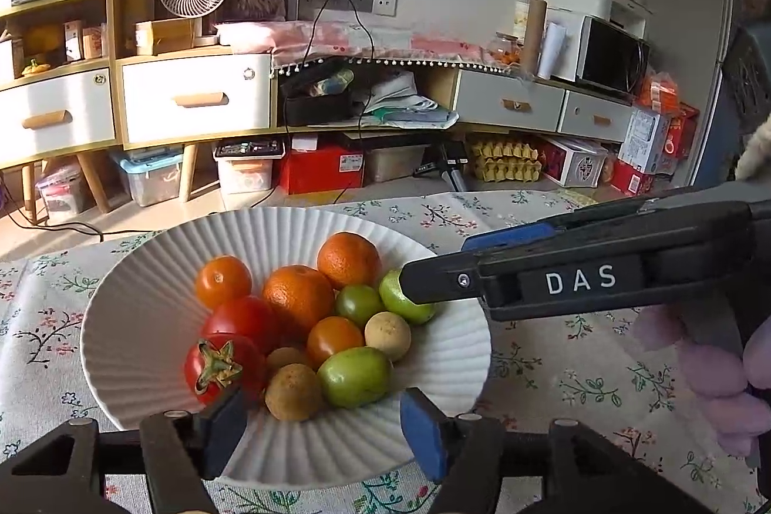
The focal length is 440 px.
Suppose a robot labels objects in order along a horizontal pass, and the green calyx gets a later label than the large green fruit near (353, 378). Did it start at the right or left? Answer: right
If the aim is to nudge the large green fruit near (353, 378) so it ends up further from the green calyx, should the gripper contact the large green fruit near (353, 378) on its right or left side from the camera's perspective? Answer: left
